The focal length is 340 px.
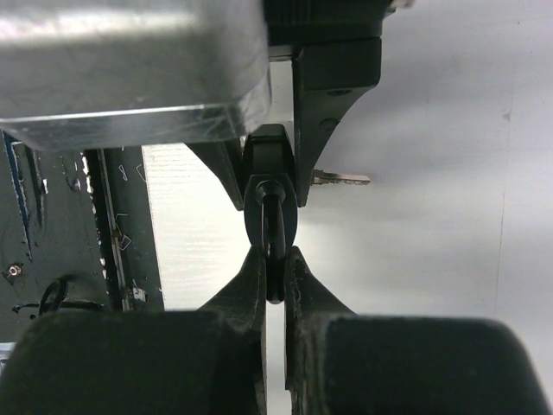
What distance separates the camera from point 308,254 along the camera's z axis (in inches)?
9.14

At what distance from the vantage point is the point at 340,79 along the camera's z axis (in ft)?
0.300

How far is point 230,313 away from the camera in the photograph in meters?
0.075

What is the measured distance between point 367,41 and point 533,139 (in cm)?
16.4

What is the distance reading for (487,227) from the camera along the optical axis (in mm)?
209

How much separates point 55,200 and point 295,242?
18.3 centimetres

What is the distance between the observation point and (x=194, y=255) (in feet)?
0.810

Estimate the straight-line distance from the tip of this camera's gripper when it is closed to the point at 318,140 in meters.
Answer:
0.051

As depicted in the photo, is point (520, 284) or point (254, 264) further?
point (520, 284)

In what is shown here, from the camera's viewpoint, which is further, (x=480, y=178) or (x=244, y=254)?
(x=244, y=254)

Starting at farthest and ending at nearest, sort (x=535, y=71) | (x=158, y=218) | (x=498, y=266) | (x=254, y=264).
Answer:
(x=158, y=218) → (x=498, y=266) → (x=535, y=71) → (x=254, y=264)

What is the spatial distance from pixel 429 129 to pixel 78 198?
0.248 meters

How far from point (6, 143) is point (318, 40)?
26.5cm

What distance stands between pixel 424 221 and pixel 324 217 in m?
0.064

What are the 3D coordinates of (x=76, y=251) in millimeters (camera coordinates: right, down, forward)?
(-158, 31, 260)

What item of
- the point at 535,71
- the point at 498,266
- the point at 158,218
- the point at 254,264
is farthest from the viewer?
the point at 158,218

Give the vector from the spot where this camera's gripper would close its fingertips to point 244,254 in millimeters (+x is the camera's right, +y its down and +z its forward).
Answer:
(-24, 12, 91)

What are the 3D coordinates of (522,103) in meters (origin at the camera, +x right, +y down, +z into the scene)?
(0.139, -0.062, 0.191)

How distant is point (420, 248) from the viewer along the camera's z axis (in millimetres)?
219

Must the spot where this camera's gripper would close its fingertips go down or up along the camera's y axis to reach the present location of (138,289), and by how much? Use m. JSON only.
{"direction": "down", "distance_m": 0.046}

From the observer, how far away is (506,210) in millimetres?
205

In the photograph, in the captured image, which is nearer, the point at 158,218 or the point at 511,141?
the point at 511,141

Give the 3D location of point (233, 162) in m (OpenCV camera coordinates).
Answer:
(-0.022, -0.023, 0.160)

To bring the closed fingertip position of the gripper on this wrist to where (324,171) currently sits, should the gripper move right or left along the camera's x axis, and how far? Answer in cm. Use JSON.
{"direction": "right", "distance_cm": 2.9}

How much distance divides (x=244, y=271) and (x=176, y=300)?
0.169 meters

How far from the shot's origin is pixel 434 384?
3.0 centimetres

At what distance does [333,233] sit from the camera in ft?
0.743
